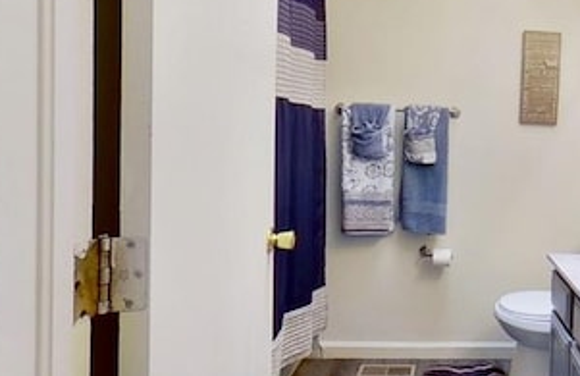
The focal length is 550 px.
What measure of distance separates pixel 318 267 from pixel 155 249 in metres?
2.01

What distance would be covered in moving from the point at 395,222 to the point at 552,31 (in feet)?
4.29

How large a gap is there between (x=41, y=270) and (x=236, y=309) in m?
0.52

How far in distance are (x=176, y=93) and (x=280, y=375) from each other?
79.3 inches

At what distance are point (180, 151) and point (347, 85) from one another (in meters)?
2.20

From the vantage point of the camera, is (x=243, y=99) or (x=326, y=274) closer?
(x=243, y=99)

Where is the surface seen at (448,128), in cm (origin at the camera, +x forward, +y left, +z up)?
(279, -84, 31)

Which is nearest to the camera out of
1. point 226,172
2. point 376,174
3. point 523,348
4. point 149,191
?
point 149,191

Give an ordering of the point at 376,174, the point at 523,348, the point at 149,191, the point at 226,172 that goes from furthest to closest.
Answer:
1. the point at 376,174
2. the point at 523,348
3. the point at 226,172
4. the point at 149,191

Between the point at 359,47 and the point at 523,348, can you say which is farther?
the point at 359,47

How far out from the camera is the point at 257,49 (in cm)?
116

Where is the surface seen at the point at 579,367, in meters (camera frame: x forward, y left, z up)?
(1.53, -0.86, -0.54)

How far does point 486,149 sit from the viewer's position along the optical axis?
9.19 feet

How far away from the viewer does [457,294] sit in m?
2.90

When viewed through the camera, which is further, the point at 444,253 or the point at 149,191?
the point at 444,253

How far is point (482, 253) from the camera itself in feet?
9.34

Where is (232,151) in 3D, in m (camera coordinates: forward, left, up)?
(1.03, 0.09, 0.07)

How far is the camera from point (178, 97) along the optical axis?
80 cm

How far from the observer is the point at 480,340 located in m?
2.88

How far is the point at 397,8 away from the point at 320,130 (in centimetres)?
80

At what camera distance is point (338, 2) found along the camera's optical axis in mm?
2879

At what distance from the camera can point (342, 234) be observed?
2987 mm

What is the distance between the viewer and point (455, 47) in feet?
9.10
